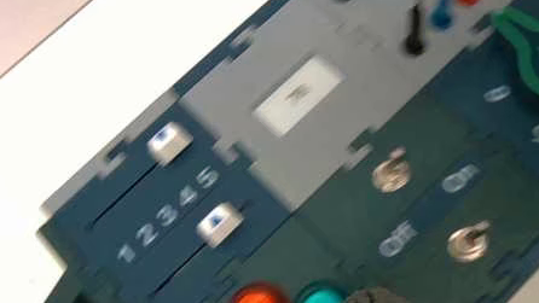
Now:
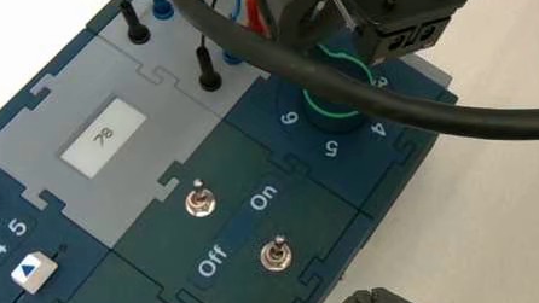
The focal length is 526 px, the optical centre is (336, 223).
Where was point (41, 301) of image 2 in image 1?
[223, 254]
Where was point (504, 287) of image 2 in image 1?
out of view
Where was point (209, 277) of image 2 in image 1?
[391, 256]
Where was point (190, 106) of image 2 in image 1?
[389, 71]
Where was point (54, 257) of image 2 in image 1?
[239, 213]
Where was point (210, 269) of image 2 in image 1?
[393, 249]
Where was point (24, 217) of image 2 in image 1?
[213, 169]
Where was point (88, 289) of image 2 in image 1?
[268, 250]
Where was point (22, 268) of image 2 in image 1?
[210, 219]
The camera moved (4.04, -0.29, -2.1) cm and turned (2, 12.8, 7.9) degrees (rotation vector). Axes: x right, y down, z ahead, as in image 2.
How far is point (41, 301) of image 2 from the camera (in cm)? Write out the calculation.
In image 1: (223, 254)
Lens distortion: small
Corrected for the turn = (223, 254) rotated by (-2, -12.8, -7.9) degrees = (99, 301)
Disparity in x = 99 − 41 = 58 px
Pixels from centre = 99 − 336 = -237 px
Depth = (focal length × move right − pixels from centre × move ahead) ÷ disparity = (526 × 4.04 − (-237) × (-2.1)) ÷ 58 = (2125.04 − 497.7) ÷ 58 = 1627.34 ÷ 58 = 28.1 cm
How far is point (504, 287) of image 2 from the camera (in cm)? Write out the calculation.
In image 1: out of view, so can't triangulate
Depth ≈ 38.4 cm
